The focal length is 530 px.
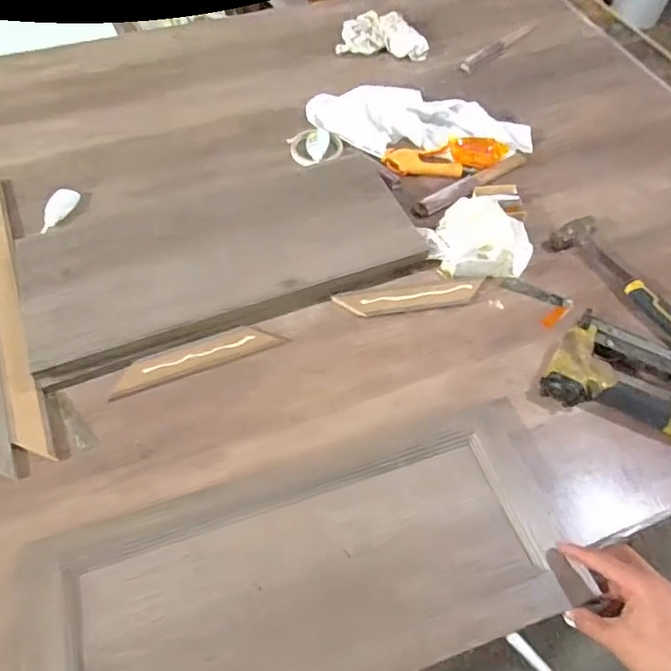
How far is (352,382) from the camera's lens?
0.676m

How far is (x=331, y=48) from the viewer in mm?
1065

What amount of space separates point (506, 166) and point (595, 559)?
656 mm

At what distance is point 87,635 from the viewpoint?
0.507m

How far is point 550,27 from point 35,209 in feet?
3.462

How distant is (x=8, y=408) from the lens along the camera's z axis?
0.654 m

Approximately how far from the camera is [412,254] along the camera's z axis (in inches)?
29.19

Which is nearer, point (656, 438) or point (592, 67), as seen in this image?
point (656, 438)

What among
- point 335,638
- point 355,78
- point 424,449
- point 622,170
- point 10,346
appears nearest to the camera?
point 335,638

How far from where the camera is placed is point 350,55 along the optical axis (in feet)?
3.491

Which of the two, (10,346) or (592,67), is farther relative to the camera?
(592,67)

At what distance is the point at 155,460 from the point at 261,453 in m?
0.122

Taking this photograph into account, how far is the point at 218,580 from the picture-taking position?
0.526 meters

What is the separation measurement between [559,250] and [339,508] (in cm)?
52.0

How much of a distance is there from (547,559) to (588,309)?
349 millimetres

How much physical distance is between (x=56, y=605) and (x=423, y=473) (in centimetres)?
40.6

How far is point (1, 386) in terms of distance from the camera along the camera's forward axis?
67.3 centimetres

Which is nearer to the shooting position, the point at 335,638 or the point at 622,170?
the point at 335,638

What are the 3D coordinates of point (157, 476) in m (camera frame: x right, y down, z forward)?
(-0.203, 0.161, 0.596)

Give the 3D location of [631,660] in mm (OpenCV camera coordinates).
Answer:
(255, 280, 448)

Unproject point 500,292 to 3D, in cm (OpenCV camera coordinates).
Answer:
(24.0, -6.3, 76.8)

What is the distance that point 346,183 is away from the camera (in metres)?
0.791

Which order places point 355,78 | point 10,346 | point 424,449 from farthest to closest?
point 355,78 → point 10,346 → point 424,449
